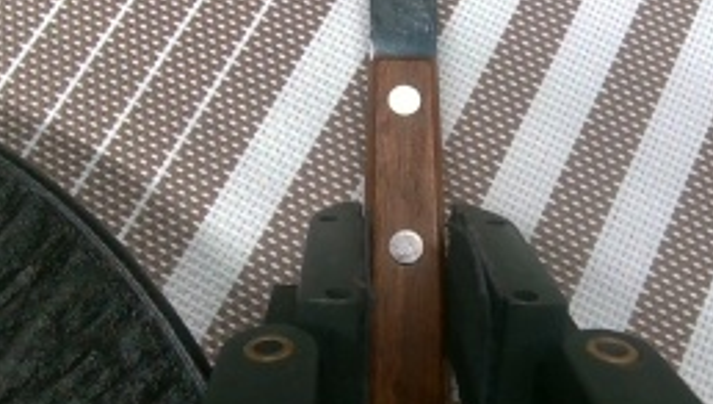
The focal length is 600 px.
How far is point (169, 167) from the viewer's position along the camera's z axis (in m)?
0.116

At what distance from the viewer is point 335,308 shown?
2.94 inches

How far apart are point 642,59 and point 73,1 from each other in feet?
0.380

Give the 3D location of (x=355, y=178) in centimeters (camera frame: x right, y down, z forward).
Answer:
(0.0, -0.4, 11.2)

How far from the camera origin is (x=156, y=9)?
4.90 inches

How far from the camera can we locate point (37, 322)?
8.9 centimetres

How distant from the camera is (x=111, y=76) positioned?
4.74 inches

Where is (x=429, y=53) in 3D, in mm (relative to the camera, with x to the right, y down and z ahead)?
(13, -26, 107)

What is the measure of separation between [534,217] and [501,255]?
3.4 cm

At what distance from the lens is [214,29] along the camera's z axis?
123 millimetres

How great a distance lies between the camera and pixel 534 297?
0.075m

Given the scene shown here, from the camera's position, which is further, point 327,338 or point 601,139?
point 601,139

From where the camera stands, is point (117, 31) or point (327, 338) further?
point (117, 31)

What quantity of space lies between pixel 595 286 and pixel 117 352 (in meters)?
0.084

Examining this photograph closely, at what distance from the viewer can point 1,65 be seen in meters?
0.121

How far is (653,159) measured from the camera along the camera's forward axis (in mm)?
118

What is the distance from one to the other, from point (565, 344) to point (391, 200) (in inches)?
1.43

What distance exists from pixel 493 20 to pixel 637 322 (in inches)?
2.57

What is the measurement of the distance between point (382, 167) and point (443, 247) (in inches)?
0.64

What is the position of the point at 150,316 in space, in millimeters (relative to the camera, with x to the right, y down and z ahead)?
(-29, 16, 85)
